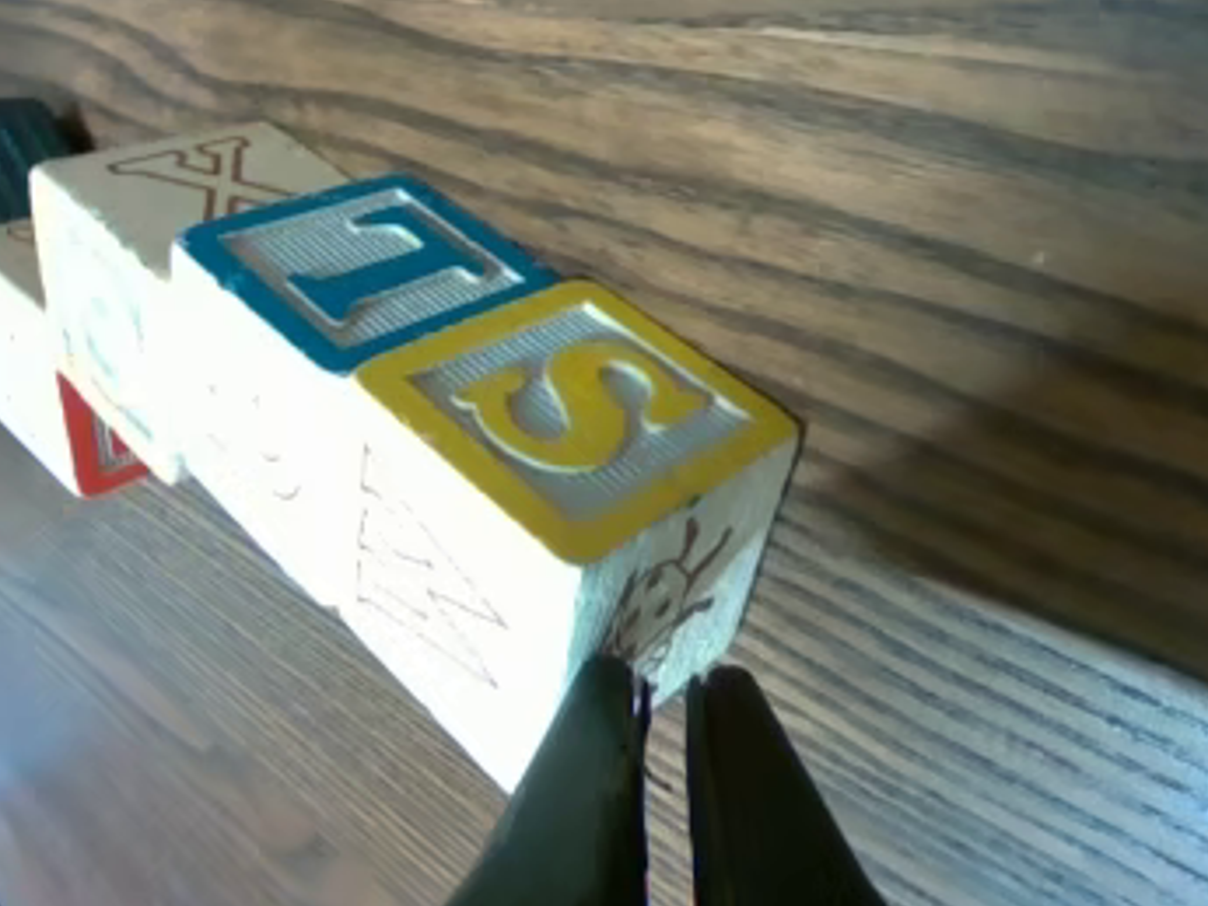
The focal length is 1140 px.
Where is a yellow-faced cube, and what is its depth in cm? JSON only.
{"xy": [579, 456], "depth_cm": 9.7}
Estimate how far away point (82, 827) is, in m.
0.352
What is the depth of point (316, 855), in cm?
22.7
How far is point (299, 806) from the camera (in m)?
0.223
